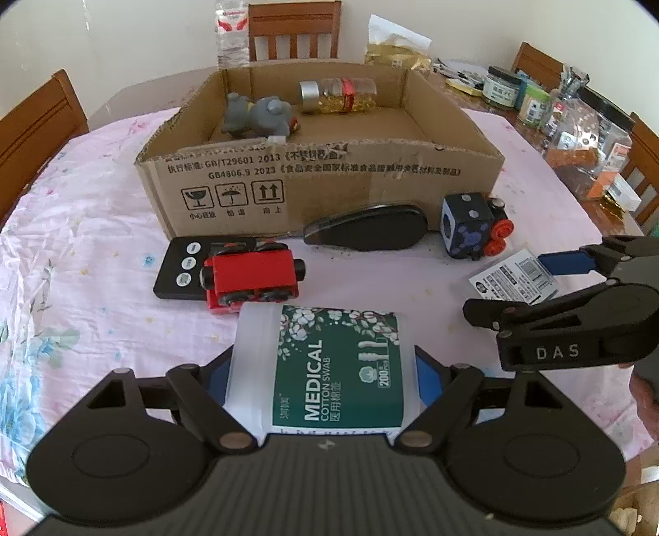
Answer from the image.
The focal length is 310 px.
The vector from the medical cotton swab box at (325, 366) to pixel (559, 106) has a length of 22.6 inches.
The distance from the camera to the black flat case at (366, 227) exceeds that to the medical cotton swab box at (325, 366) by 3.1 inches.
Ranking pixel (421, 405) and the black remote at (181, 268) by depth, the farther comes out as the black remote at (181, 268).
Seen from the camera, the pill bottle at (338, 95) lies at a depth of 12.0 inches.
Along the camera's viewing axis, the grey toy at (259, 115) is 9.9 inches out.
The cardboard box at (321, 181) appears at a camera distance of 7.2 inches.
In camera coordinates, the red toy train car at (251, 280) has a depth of 5.7 inches.
